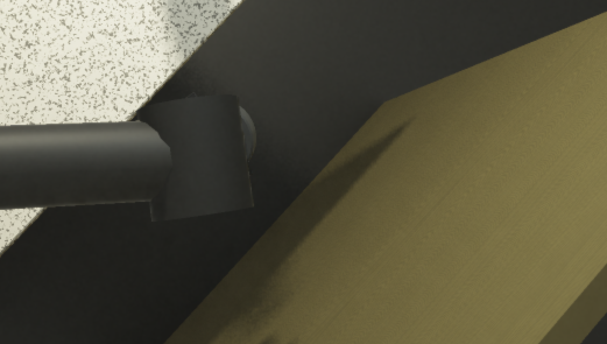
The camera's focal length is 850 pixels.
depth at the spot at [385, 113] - 1758 millimetres
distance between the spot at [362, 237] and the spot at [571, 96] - 344 millimetres
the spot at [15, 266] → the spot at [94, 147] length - 1173 millimetres
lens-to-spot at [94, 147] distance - 671 millimetres
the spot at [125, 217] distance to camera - 1784 millimetres
